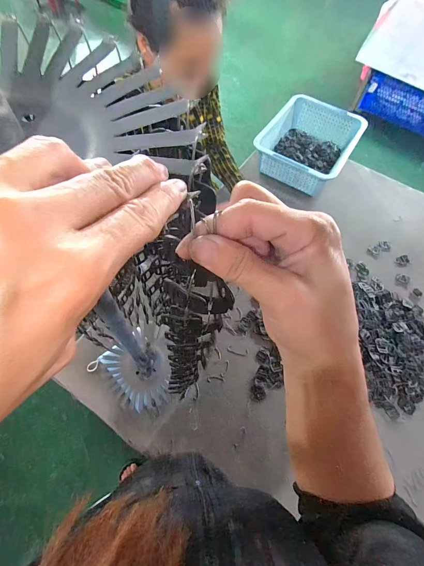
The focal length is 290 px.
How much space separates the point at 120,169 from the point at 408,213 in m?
1.169

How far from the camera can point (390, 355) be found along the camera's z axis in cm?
75.8

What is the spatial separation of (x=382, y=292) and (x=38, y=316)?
3.115 feet

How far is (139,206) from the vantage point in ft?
0.360

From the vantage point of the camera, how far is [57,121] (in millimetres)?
166

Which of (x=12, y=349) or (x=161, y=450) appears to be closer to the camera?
(x=12, y=349)

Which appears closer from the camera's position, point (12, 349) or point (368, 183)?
point (12, 349)

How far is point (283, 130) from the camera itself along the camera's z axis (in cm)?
117.2

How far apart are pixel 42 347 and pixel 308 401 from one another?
0.586ft

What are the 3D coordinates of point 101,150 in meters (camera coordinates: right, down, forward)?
(-0.060, -0.072, 0.156)

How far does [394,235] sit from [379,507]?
93.6 centimetres

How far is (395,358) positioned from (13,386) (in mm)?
880

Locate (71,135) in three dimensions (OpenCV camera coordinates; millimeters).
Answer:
(-79, -83, 162)

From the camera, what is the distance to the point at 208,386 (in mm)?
708

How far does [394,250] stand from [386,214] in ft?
0.554

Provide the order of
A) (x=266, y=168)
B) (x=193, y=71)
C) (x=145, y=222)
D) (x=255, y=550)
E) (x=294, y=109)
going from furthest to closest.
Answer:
(x=294, y=109) > (x=266, y=168) > (x=193, y=71) > (x=255, y=550) > (x=145, y=222)

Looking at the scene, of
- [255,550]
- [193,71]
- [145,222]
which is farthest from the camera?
[193,71]

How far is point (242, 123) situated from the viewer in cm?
236.5

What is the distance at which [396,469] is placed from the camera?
65.8 cm

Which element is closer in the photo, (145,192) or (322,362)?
(145,192)

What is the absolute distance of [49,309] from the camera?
0.074 m

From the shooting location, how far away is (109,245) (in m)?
0.089

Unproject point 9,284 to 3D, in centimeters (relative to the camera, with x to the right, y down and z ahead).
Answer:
(-4.8, 0.0, 6.8)
